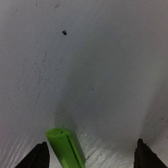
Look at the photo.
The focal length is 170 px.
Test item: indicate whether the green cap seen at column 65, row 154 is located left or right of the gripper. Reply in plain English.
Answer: From the hand's current position, the green cap seen at column 65, row 154 is to the left.
